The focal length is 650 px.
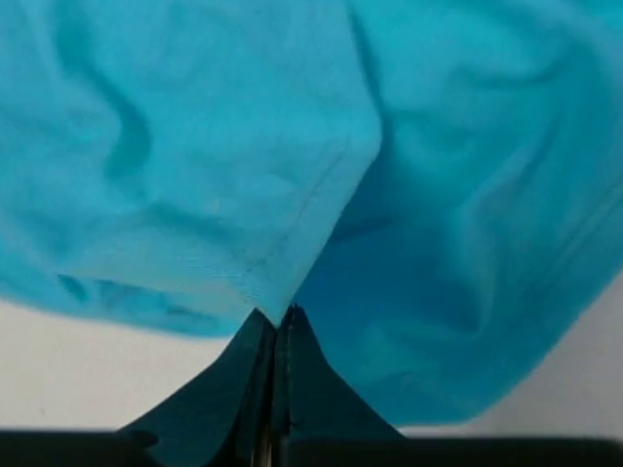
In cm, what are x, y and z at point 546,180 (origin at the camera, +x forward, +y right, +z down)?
(18.8, 6.8, -1.6)

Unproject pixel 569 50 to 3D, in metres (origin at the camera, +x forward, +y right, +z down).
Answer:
(0.178, 0.071, -0.050)

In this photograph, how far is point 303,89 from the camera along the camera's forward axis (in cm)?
20.6

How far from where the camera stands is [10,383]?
30.6 cm

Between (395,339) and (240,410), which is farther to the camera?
(395,339)

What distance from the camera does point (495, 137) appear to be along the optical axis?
0.626ft

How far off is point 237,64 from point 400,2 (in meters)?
0.056

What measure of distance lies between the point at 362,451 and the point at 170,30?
0.203 meters

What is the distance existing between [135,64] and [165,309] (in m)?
0.093

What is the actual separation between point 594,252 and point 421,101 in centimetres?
6.8

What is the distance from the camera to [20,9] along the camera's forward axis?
0.230 m

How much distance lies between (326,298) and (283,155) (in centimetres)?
4.9

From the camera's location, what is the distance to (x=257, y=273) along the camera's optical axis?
0.214 m

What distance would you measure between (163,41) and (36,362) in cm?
16.6

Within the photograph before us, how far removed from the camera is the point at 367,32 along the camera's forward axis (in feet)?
0.645

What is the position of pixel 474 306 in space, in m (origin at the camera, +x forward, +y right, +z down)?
(0.201, 0.051, 0.023)

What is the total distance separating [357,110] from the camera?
7.90 inches

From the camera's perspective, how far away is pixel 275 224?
215 millimetres

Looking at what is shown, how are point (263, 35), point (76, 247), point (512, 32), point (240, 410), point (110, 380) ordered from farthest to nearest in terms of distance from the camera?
point (110, 380) > point (76, 247) > point (263, 35) > point (512, 32) > point (240, 410)

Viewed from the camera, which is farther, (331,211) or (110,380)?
(110,380)

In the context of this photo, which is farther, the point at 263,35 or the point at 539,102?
the point at 263,35

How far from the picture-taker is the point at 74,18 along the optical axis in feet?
0.735

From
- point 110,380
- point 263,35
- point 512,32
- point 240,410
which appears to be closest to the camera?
point 240,410
